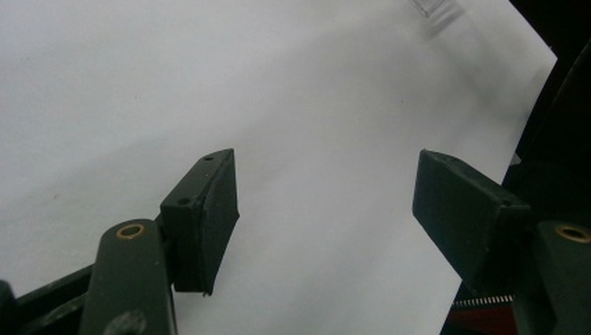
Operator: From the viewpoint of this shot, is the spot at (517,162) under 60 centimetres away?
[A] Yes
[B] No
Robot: [A] Yes
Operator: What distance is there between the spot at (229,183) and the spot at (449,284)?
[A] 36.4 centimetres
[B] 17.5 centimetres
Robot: [B] 17.5 centimetres
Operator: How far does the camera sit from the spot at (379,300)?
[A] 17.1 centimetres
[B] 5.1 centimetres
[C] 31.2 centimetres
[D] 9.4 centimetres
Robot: [A] 17.1 centimetres
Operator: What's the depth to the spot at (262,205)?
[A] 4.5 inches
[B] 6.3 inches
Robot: [B] 6.3 inches
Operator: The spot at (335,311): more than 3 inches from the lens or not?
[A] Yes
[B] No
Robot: [A] Yes
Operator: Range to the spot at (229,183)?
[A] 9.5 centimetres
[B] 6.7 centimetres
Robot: [A] 9.5 centimetres
